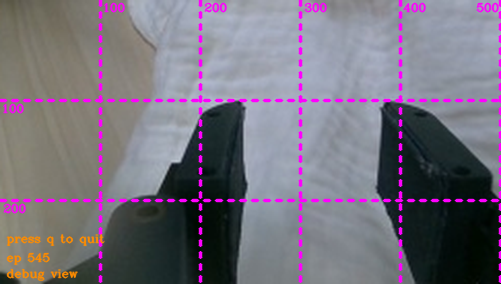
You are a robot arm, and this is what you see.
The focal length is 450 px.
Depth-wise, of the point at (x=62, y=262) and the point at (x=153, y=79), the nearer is the point at (x=62, y=262).
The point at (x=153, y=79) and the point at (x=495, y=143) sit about 13.7 cm from each other.
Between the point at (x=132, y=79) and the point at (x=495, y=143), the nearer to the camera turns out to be the point at (x=495, y=143).
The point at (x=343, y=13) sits 18.7 cm from the camera.
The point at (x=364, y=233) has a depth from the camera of 14.2 cm.
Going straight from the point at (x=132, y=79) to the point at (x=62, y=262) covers 8.0 cm.
